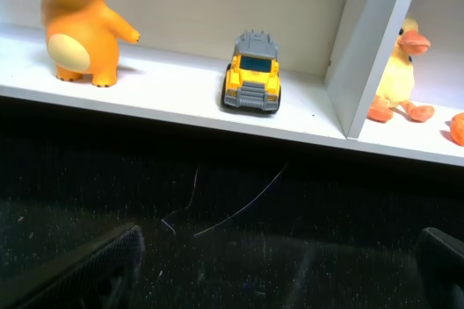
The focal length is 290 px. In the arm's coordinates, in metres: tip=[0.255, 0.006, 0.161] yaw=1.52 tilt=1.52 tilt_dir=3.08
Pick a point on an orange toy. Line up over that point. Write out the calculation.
Orange toy: at (79, 39)
Going straight down, the gripper lands: below the image
Gap right in the image ≈ -0.192 m
Gap up in the image ≈ 0.228 m
Image right, in the arm's axes = (cos(yaw), sin(yaw)) = (cos(1.52), sin(1.52)) = (0.051, 0.999)
Image up, in the arm's axes = (-sin(yaw), cos(yaw)) = (-0.999, 0.051)
Move = gap right × image right + gap up × image up = -0.192 × (0.051, 0.999) + 0.228 × (-0.999, 0.051) = (-0.238, -0.180) m
New position = tip + move = (0.255, 0.006) + (-0.238, -0.180) = (0.017, -0.174) m
Length of the move = √((-0.238)² + (-0.180)²) = 0.298 m
Lined up before moving (within 0.02 m)? 0.298 ≥ 0.02, so no
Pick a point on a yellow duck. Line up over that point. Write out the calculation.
Yellow duck: at (398, 75)
Going straight down, the gripper lands: below the image
Gap right in the image ≈ 0.166 m
Gap up in the image ≈ 0.308 m
Image right, in the arm's axes = (cos(yaw), sin(yaw)) = (cos(1.52), sin(1.52)) = (0.051, 0.999)
Image up, in the arm's axes = (-sin(yaw), cos(yaw)) = (-0.999, 0.051)
Move = gap right × image right + gap up × image up = 0.166 × (0.051, 0.999) + 0.308 × (-0.999, 0.051) = (-0.299, 0.182) m
New position = tip + move = (0.255, 0.006) + (-0.299, 0.182) = (-0.044, 0.188) m
Length of the move = √((-0.299)² + 0.182²) = 0.350 m
Lined up before moving (within 0.02 m)? 0.350 ≥ 0.02, so no
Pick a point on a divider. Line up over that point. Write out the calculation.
Divider: at (356, 61)
Going straight down, the gripper lands: below the image
Gap right in the image ≈ 0.094 m
Gap up in the image ≈ 0.266 m
Image right, in the arm's axes = (cos(yaw), sin(yaw)) = (cos(1.52), sin(1.52)) = (0.051, 0.999)
Image up, in the arm's axes = (-sin(yaw), cos(yaw)) = (-0.999, 0.051)
Move = gap right × image right + gap up × image up = 0.094 × (0.051, 0.999) + 0.266 × (-0.999, 0.051) = (-0.261, 0.107) m
New position = tip + move = (0.255, 0.006) + (-0.261, 0.107) = (-0.006, 0.113) m
Length of the move = √((-0.261)² + 0.107²) = 0.282 m
Lined up before moving (within 0.02 m)? 0.282 ≥ 0.02, so no
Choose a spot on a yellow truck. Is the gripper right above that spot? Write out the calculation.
Yellow truck: at (251, 72)
Going straight down, the gripper lands: below the image
Gap right in the image ≈ -0.020 m
Gap up in the image ≈ 0.246 m
Image right, in the arm's axes = (cos(yaw), sin(yaw)) = (cos(1.52), sin(1.52)) = (0.051, 0.999)
Image up, in the arm's axes = (-sin(yaw), cos(yaw)) = (-0.999, 0.051)
Move = gap right × image right + gap up × image up = -0.020 × (0.051, 0.999) + 0.246 × (-0.999, 0.051) = (-0.247, -0.007) m
New position = tip + move = (0.255, 0.006) + (-0.247, -0.007) = (0.008, -0.001) m
Length of the move = √((-0.247)² + (-0.007)²) = 0.247 m
Lined up (within 0.02 m)? 0.247 ≥ 0.02, so no
